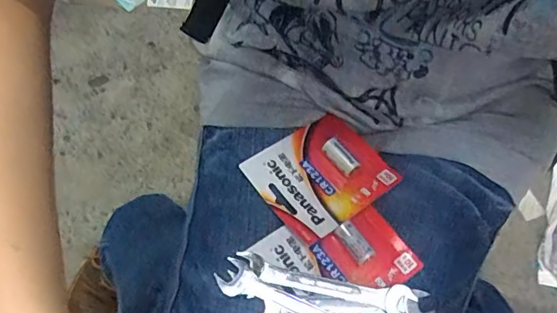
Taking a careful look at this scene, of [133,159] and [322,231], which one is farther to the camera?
[133,159]

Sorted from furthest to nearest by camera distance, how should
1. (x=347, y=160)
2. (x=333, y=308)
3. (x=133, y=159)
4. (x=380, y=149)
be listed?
1. (x=133, y=159)
2. (x=380, y=149)
3. (x=347, y=160)
4. (x=333, y=308)

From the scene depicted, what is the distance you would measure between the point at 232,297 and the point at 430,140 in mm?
222

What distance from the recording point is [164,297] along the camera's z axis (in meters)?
0.422

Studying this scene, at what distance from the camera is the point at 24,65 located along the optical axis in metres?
0.267

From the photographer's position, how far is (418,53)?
0.403 m

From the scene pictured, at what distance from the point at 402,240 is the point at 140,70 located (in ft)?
2.341

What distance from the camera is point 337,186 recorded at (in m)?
0.428

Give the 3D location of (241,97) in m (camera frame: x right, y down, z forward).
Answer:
(-0.034, -0.055, 0.461)

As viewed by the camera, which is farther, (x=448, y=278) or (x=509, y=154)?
(x=509, y=154)

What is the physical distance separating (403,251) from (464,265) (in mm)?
57

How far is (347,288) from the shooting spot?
38.6 centimetres

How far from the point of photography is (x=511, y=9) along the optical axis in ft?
0.942

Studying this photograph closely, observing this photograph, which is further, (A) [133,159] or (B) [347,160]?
(A) [133,159]

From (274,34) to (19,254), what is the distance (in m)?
0.322

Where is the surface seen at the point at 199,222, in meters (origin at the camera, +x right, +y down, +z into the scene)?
(-0.068, 0.056, 0.425)

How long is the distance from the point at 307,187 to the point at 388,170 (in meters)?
0.075

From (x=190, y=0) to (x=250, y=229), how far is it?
0.789 m

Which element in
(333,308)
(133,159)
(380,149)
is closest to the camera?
(333,308)

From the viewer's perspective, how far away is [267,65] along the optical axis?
46.3 centimetres

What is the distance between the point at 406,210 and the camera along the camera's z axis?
1.387ft

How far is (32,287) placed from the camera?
210mm

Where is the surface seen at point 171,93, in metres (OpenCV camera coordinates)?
(-0.202, -0.119, 0.940)
